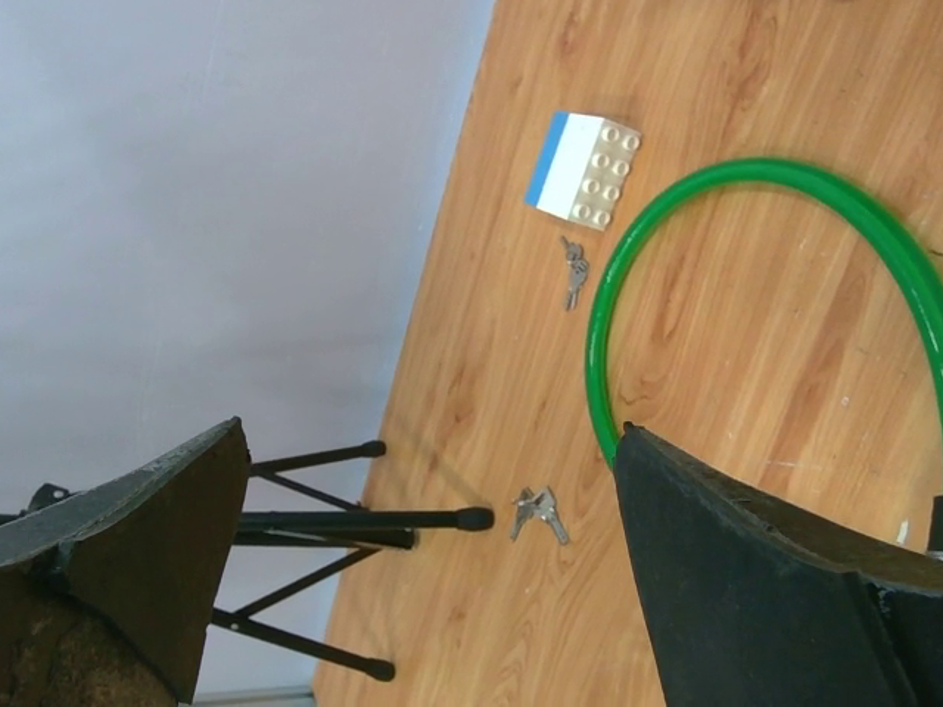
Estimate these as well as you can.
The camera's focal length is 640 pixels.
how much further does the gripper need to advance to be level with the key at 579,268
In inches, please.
Around 9.3 in forward.
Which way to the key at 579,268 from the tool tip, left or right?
The answer is right.
